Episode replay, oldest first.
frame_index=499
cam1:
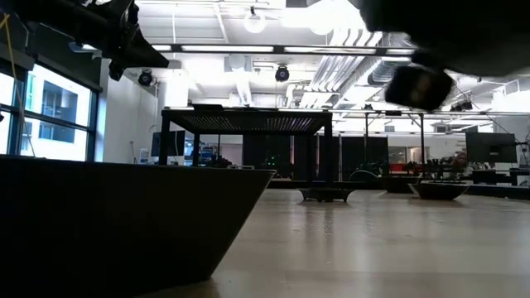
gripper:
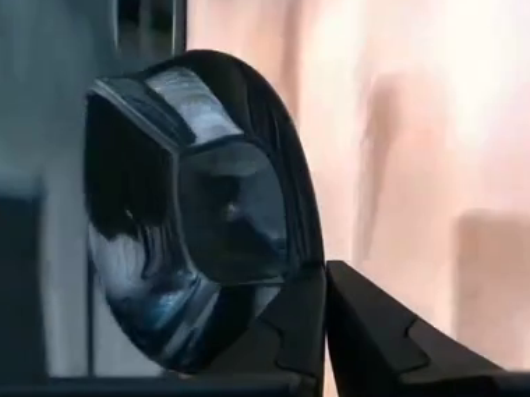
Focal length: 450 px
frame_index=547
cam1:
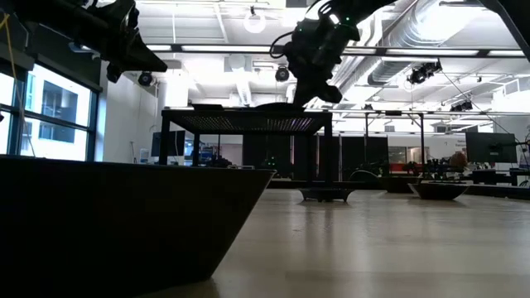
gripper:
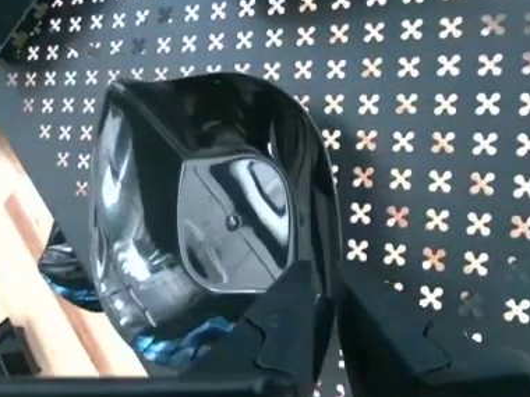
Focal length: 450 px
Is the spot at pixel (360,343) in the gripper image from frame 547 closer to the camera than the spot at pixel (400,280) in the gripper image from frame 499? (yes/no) Yes
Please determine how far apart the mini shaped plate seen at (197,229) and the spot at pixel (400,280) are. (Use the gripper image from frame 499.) Around 13.8 cm
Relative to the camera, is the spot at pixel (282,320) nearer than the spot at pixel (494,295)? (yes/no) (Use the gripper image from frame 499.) Yes
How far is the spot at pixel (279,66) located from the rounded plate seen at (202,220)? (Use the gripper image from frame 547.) Around 6.0 cm
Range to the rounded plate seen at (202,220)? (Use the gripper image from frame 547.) Around 16.4 cm
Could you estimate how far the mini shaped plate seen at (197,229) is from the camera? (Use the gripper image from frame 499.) Around 12.0 cm
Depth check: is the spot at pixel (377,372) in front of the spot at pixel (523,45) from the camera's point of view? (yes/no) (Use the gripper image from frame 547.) Yes
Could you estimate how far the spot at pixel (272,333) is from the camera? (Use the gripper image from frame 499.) Around 6.8 cm
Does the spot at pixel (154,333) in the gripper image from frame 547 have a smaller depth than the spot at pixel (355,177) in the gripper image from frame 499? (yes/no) Yes
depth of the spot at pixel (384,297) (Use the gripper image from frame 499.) Around 8.2 cm
